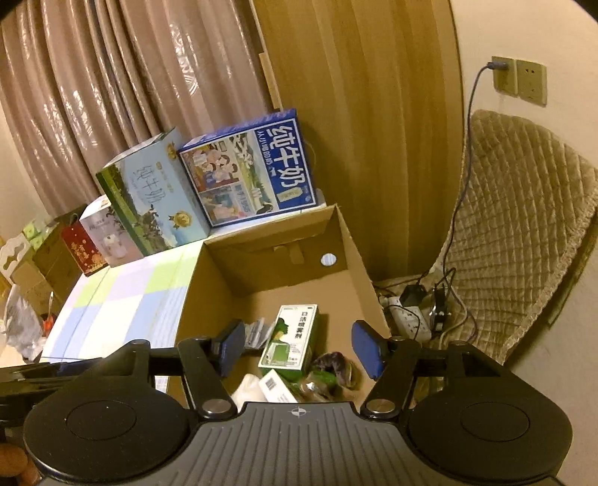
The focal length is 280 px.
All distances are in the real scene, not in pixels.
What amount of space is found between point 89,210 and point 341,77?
741mm

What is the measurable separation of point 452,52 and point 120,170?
89.3 cm

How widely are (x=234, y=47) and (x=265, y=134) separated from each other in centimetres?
99.4

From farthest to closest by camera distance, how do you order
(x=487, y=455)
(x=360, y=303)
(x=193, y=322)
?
(x=360, y=303), (x=193, y=322), (x=487, y=455)

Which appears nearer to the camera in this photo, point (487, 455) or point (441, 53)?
point (487, 455)

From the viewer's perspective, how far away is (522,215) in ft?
1.45

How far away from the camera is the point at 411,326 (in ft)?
2.21

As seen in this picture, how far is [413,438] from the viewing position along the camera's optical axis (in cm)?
4.5

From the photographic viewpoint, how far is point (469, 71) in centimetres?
51.7

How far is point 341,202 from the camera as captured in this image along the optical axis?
2.553ft

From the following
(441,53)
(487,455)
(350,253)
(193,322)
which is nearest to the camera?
(487,455)

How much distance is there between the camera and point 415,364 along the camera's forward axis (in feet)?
0.25

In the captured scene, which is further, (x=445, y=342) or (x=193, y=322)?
(x=445, y=342)

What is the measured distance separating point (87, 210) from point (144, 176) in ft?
0.85

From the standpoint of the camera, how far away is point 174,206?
61.3cm

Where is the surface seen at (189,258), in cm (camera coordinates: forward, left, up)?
(63.4, 25.8, 0.1)

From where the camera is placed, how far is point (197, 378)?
68 mm

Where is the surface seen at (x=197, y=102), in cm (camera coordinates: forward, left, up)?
(122.0, 51.9, 80.6)

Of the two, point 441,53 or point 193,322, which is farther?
point 441,53

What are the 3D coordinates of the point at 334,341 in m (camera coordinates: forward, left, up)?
(0.383, -0.052, -0.116)

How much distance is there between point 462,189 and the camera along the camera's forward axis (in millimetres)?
645

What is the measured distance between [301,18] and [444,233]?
0.81 meters

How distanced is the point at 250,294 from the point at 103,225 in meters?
0.47
